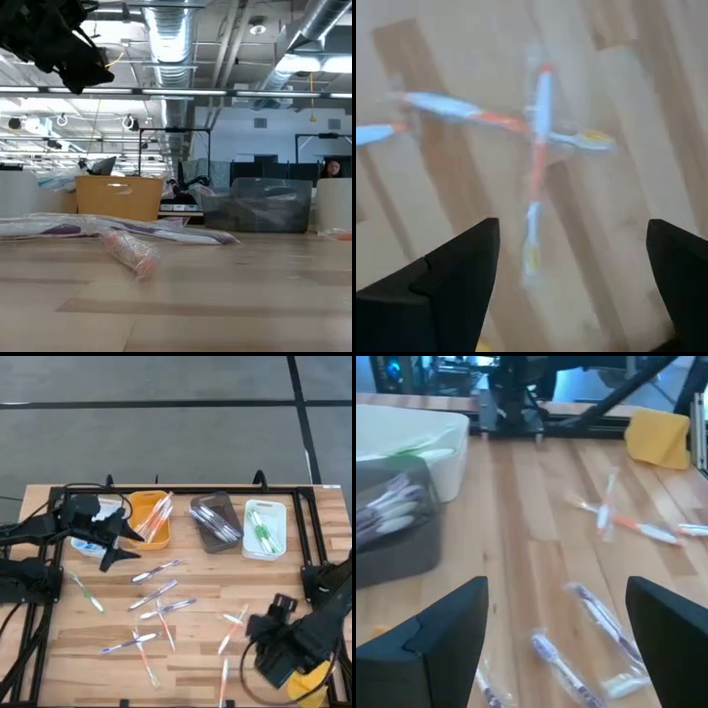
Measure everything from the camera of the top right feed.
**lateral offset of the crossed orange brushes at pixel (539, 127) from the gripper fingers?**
left: 1.5 cm

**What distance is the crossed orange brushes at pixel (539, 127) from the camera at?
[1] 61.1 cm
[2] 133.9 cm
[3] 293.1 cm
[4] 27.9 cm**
4

